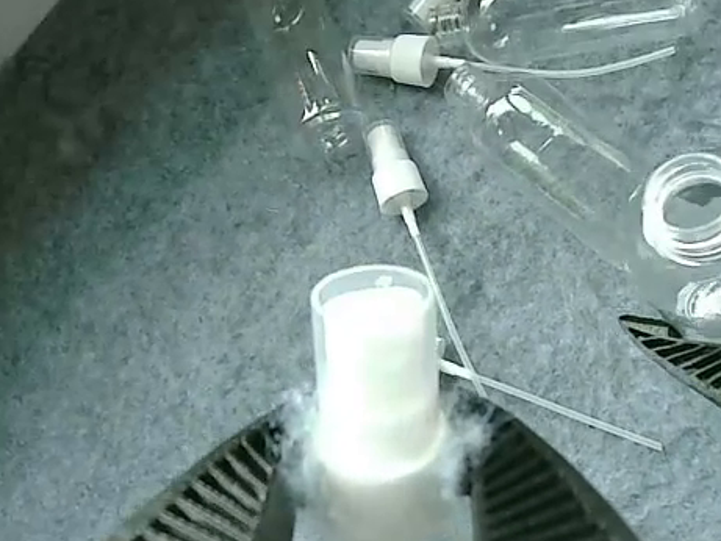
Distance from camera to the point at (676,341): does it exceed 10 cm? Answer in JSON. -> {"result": true}
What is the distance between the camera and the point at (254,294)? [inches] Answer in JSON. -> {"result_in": 14.1}
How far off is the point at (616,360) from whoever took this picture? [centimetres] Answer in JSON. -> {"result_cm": 29.6}
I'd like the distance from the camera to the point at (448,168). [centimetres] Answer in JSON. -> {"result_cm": 33.6}
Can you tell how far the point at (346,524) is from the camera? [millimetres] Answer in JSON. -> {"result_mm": 117}
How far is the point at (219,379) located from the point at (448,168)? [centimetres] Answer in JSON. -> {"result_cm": 15.4}
